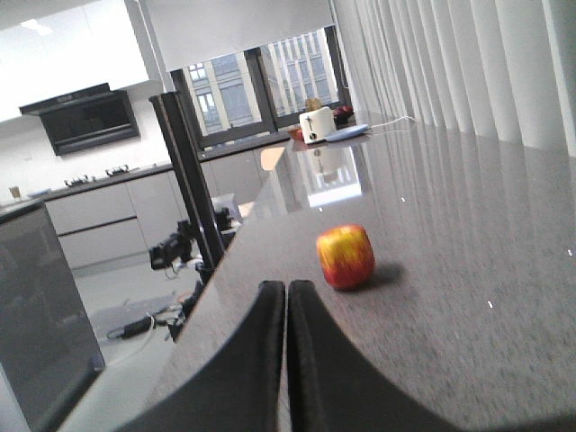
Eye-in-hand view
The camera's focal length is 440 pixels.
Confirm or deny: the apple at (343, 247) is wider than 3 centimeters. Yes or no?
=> yes
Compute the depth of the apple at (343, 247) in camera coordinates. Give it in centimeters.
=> 50.1
